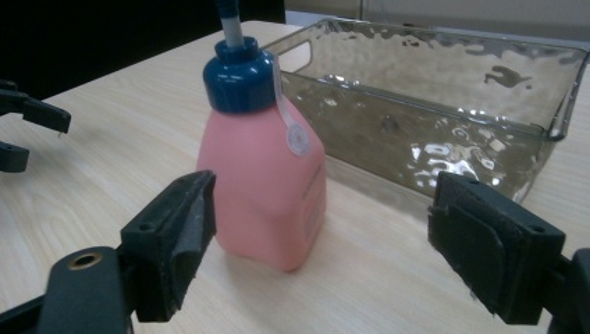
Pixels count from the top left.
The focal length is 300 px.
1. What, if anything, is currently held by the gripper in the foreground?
Nothing; its jaws are open.
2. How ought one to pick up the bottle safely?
Grip its body gently and keep it upright.
3. Which has the larger depth value, the bin at (445, 118) or the bottle at (269, 181)?
the bin
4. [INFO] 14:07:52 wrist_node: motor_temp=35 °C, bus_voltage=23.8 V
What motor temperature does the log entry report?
The log entry reports a motor temperature of 35 °C.
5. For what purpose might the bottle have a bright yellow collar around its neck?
The collar is dark blue, not yellow.
